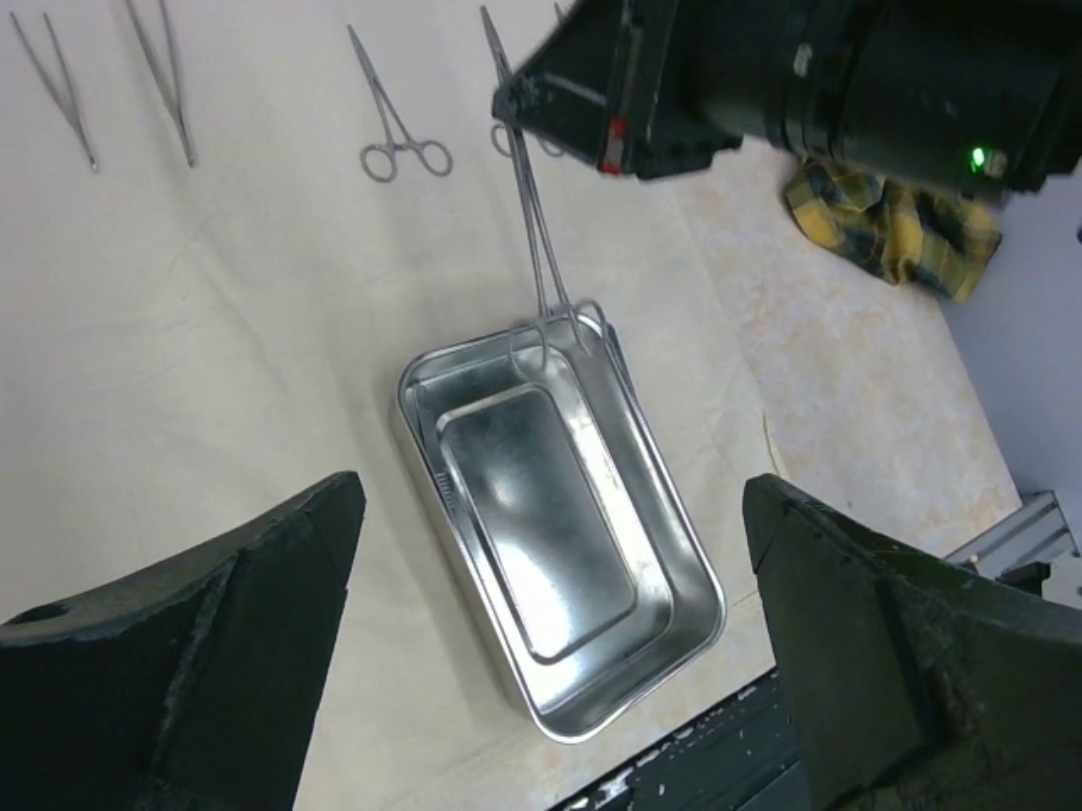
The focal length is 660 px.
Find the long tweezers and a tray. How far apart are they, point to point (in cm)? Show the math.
Long tweezers: pixel (70, 105), depth ~ 37.2 cm
Tray: pixel (592, 590), depth ~ 44.5 cm
Offset across the image ~ 42.3 cm
Depth offset = 44.5 - 37.2 = 7.3 cm
Total distance = sqrt(offset across the image**2 + depth offset**2) = sqrt(42.3**2 + 7.3**2) = 42.9 cm
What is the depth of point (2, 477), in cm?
31.1
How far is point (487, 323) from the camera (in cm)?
46.3
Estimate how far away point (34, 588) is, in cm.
30.5
